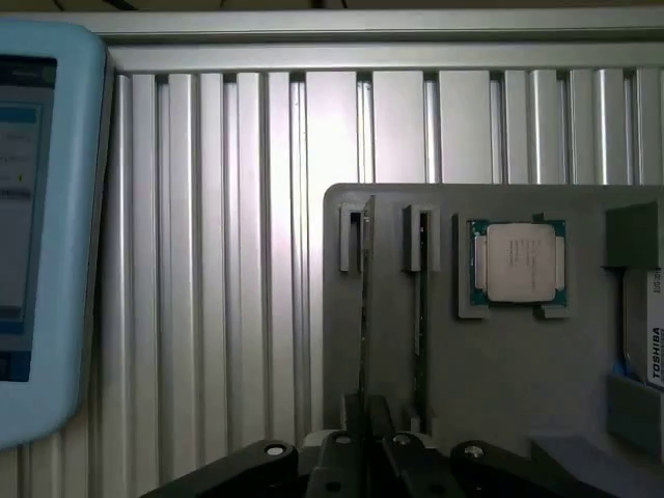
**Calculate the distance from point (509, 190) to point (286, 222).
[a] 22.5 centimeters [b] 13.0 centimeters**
[b] 13.0 centimeters

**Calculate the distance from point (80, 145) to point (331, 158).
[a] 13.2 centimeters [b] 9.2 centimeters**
[a] 13.2 centimeters

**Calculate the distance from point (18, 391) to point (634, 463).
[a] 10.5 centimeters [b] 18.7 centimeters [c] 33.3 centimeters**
[c] 33.3 centimeters

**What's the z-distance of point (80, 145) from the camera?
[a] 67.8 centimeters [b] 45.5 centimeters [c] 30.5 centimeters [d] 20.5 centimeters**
[d] 20.5 centimeters

